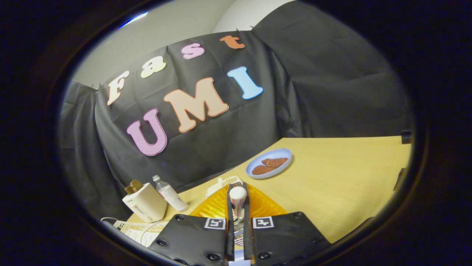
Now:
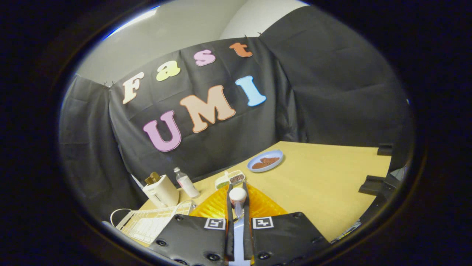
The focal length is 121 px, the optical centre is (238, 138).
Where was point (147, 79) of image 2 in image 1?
[131, 78]
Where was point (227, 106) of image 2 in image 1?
[219, 100]
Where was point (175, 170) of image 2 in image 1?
[154, 178]
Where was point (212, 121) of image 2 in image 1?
[201, 118]
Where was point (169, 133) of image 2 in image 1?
[153, 134]
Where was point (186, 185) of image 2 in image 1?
[168, 196]
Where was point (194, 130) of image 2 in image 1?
[181, 129]
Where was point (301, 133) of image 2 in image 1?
[305, 128]
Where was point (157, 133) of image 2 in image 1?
[141, 135]
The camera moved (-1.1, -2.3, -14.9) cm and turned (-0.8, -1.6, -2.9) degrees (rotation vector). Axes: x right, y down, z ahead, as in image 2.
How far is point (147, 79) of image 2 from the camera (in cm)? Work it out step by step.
Same point in image 1: (131, 78)
Lens distortion: too large to triangulate
Depth: about 75.7 cm
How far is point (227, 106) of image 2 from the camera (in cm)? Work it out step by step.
Same point in image 1: (219, 100)
Lens distortion: too large to triangulate
Depth: about 93.3 cm
